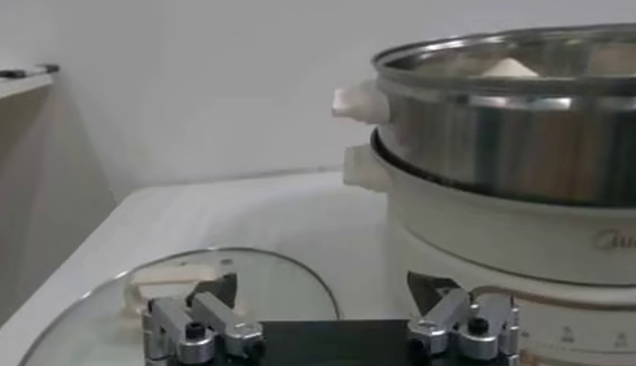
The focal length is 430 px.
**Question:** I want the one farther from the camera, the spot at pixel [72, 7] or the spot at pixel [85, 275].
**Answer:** The spot at pixel [72, 7]

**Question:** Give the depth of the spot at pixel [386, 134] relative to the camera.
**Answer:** About 34.8 centimetres

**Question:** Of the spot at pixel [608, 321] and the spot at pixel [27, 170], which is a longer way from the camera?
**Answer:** The spot at pixel [27, 170]

